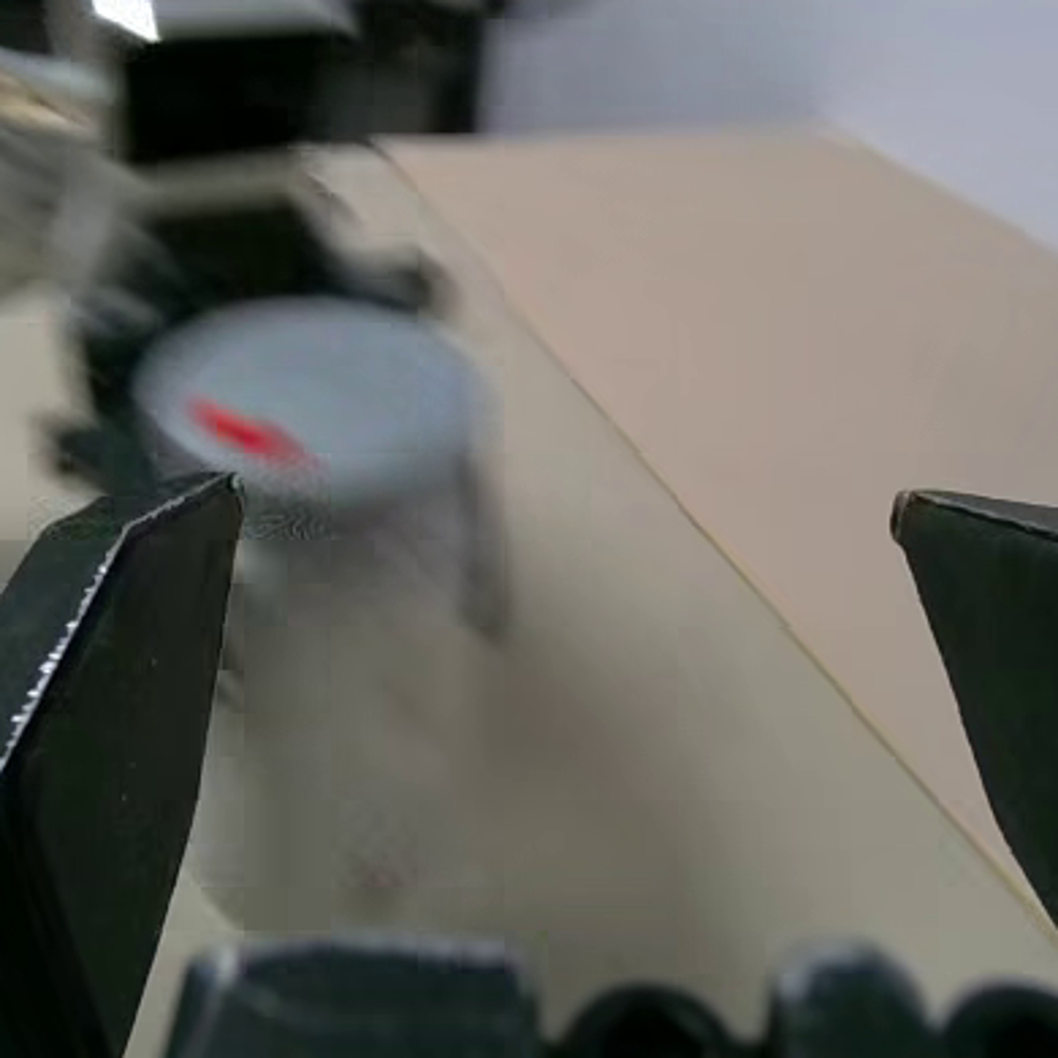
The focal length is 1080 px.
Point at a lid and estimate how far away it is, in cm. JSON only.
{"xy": [337, 408], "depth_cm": 15.9}
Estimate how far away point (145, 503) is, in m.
0.085
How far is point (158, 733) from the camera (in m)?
0.077
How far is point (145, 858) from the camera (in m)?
0.074
